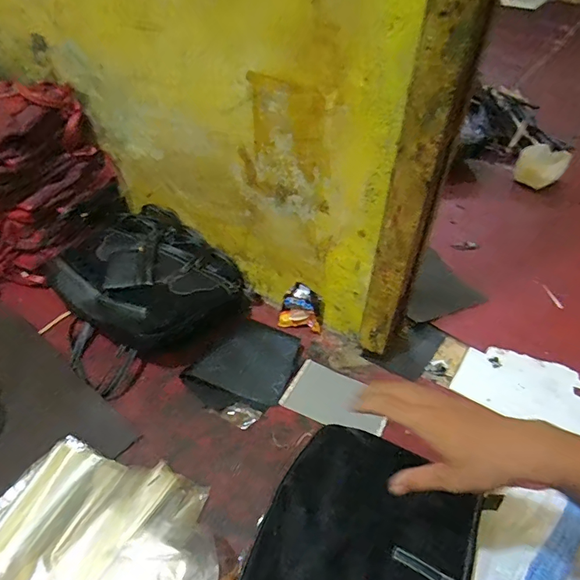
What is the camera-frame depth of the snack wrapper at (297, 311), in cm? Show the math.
Edges: (300, 282), (300, 327)
Real size parallel to the image plane ~ 10.1 cm
Size in the image = 327 - 282 = 45 px
Focal length ~ 440 px
Distance from the camera = focal length * real size / size in the image = 440 * 10.1 / 45 = 98.8 cm
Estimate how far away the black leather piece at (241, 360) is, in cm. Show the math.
Edges: (206, 406), (294, 336)
Real size parallel to the image plane ~ 22.7 cm
Size in the image = sqrt((294 - 206)**2 + (406 - 336)**2) = 112 px
Distance from the camera = focal length * real size / size in the image = 440 * 22.7 / 112 = 89.2 cm
